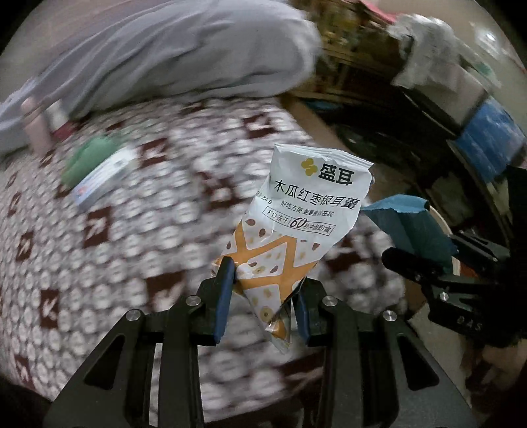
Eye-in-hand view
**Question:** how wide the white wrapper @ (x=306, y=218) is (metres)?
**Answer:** Around 0.052 m.

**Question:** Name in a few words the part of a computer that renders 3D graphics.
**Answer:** The graphics card (GPU)

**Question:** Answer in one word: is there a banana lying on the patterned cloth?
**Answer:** No

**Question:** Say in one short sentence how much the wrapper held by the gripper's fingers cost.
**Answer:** I can't tell what the wrapper cost from the photo.

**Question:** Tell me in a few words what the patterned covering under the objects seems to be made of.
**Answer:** Printed fabric

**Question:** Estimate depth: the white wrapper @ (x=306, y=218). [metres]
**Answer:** Around 0.105 m.

